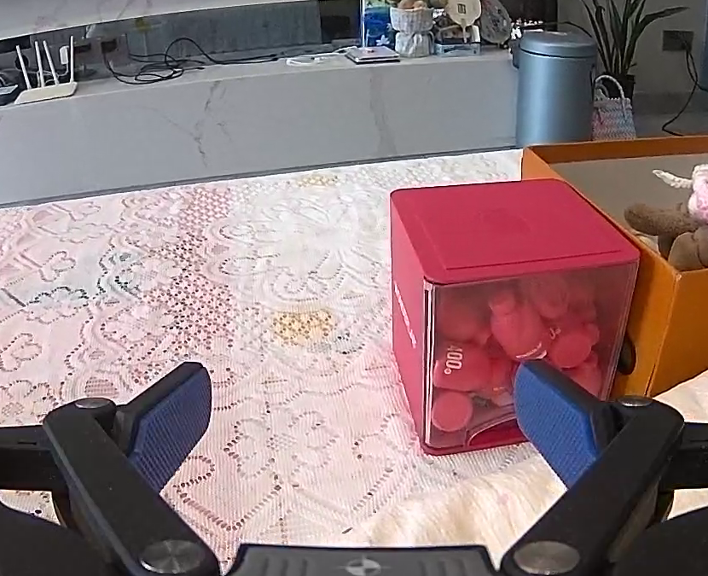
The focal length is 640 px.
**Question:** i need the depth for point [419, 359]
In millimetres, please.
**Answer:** The depth of point [419, 359] is 349 mm.

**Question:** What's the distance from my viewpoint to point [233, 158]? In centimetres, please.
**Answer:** The z-distance from the camera to point [233, 158] is 186.2 cm.

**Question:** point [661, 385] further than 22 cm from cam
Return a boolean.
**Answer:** true

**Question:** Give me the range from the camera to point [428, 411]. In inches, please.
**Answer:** The distance between the lens and point [428, 411] is 13.7 in.

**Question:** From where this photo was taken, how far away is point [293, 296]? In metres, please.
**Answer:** Looking through the camera, point [293, 296] is about 0.517 m away.

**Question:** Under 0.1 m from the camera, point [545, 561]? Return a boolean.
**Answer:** true

